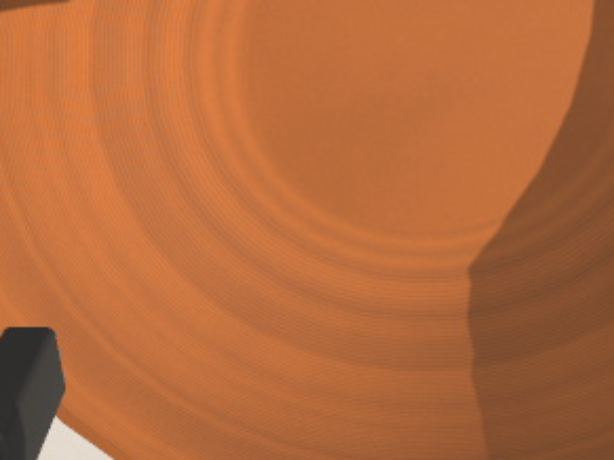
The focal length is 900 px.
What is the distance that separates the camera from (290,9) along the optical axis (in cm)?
16.9

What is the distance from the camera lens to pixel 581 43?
17.0 cm

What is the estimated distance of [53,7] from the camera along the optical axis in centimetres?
15.0

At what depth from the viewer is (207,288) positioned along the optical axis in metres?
0.19

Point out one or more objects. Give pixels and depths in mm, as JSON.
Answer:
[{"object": "bowl", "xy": [458, 64], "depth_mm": 174}]

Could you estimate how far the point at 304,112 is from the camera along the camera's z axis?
0.18 metres

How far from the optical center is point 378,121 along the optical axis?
0.594 feet
